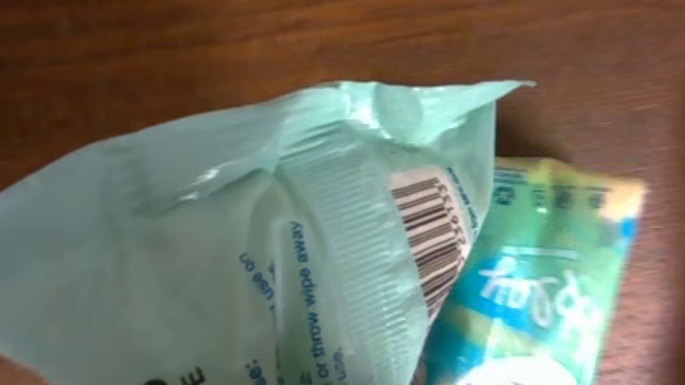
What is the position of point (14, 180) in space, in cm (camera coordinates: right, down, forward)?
(-9.5, -0.3, 14.0)

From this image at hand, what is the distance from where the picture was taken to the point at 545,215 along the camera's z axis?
0.12 meters

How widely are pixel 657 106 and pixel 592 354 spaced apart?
0.08 m

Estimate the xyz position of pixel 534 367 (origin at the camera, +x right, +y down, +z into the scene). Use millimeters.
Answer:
(50, 46, 126)

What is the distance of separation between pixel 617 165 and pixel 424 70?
7.0 centimetres

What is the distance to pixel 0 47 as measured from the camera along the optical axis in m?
0.13

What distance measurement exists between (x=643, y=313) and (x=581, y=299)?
5.9 cm

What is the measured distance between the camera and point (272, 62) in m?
0.14

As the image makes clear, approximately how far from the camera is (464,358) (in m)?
0.12

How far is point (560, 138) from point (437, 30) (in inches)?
2.00

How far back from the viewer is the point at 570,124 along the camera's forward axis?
0.15m

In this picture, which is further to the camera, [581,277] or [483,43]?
[483,43]

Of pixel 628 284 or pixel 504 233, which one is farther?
pixel 628 284

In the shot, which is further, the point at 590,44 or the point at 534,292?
the point at 590,44

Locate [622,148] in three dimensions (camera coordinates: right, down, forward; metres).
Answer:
(0.089, -0.014, 0.157)

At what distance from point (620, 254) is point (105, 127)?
145 millimetres

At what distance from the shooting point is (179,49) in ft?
0.46

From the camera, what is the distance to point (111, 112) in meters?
0.14

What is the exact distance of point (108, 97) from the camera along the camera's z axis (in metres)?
0.14

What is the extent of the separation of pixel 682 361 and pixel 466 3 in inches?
5.70

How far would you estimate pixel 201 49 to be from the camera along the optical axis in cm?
14.0
